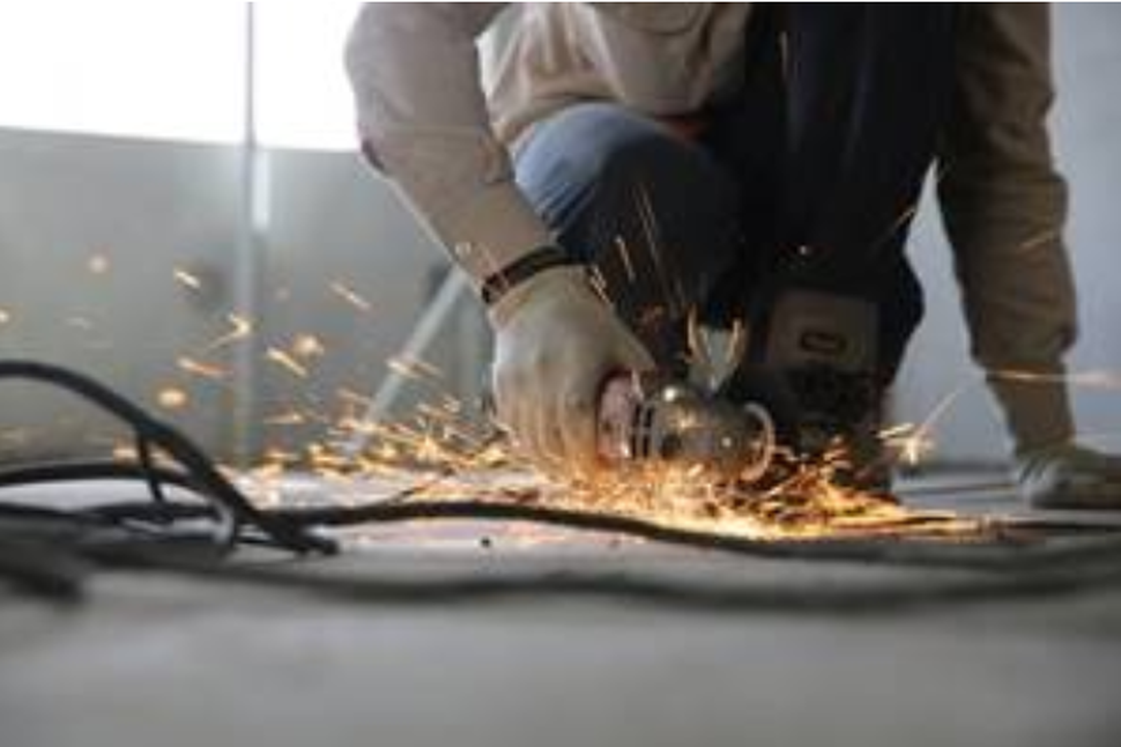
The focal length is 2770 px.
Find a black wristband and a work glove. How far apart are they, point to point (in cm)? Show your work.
Black wristband: pixel (524, 272), depth ~ 219.9 cm
Work glove: pixel (557, 365), depth ~ 214.8 cm
Difference in the image plane ~ 7.9 cm
Depth difference = 219.9 - 214.8 = 5.1 cm
Straight-line distance = sqrt(difference in the image plane**2 + depth difference**2) = sqrt(7.9**2 + 5.1**2) = 9.4 cm
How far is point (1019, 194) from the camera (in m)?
2.616
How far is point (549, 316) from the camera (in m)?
2.159
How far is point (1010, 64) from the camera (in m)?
2.585
